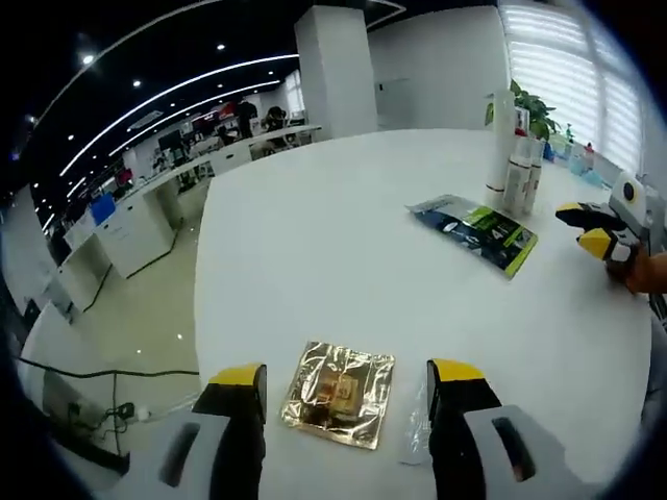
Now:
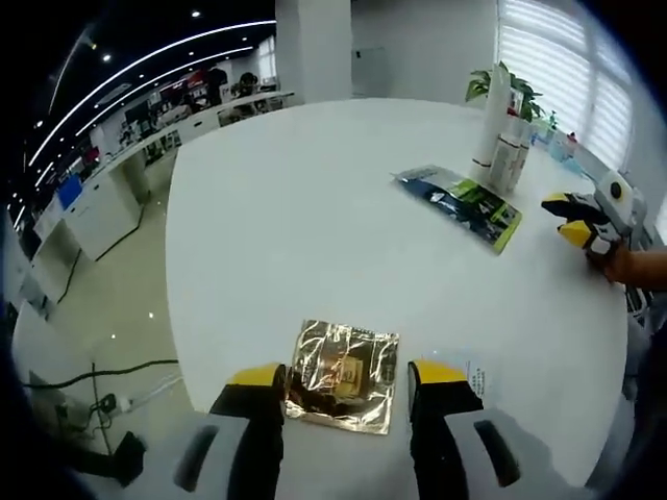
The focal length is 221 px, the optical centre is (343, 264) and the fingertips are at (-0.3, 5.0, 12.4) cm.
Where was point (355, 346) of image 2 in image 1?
[352, 366]
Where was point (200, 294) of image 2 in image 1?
[220, 313]
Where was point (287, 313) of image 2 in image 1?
[296, 332]
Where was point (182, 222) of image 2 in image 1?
[209, 249]
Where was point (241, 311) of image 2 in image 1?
[255, 331]
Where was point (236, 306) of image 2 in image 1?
[251, 326]
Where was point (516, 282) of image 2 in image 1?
[528, 306]
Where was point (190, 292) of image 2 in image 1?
[210, 311]
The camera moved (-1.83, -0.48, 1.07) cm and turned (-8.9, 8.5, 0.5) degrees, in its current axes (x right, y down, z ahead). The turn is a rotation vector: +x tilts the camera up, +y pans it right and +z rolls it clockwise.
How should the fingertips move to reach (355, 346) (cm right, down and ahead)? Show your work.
In image 1: (352, 366)
Lens distortion: small
Corrected for the turn = (352, 366) rotated by (8.9, -8.5, -0.5) degrees = (320, 327)
Parallax in x = 320 − 355 = -35 px
Pixels from centre = 320 − 343 = -23 px
Depth = (focal length × move right − pixels from centre × move ahead) ÷ parallax = (221 × (-1.83) − (-23) × 1.07) ÷ (-35) = (-404.43 − (-24.61)) ÷ (-35) = -379.82 ÷ (-35) = 10.9 cm
Right of the camera ≈ 0.6 cm
Down from the camera ≈ 4.2 cm
Offset = (right, down, depth) − fingertips = (0.6, 4.2, 10.9) − (-0.3, 5.0, 12.4) = (0.9, -0.8, -1.5) cm
Is that point where the fingertips would close? yes
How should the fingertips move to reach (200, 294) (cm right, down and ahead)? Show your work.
In image 1: (220, 313)
Lens distortion: too large to triangulate
Depth ≈ 14.7 cm
Right of the camera ≈ -11.3 cm
Down from the camera ≈ 2.4 cm
Offset = (right, down, depth) − fingertips = (-11.3, 2.4, 14.7) − (-0.3, 5.0, 12.4) = (-11.0, -2.6, 2.3) cm
Is that point where the fingertips would close? no
